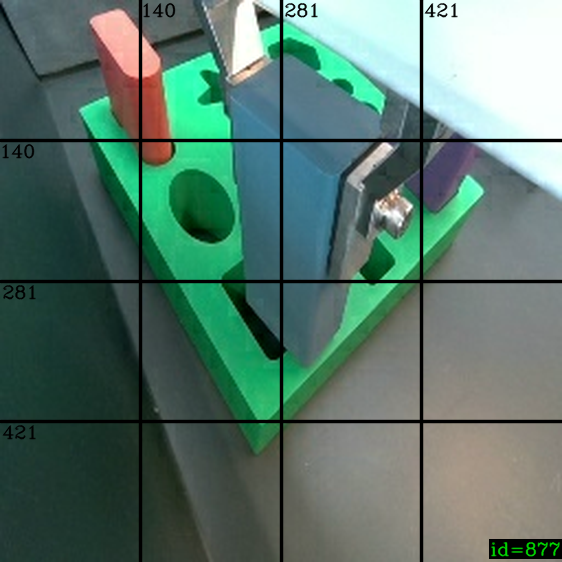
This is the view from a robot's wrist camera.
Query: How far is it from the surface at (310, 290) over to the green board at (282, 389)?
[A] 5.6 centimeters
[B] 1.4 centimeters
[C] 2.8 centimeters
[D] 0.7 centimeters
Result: A
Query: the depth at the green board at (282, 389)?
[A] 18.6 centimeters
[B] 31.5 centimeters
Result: A
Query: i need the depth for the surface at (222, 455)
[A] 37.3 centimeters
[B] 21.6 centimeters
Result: B
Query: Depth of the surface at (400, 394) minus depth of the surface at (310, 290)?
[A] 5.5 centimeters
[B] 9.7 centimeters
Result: B
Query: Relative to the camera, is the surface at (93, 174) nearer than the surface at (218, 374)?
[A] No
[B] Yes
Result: A
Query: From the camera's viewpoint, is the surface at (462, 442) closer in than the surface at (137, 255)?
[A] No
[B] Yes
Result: B
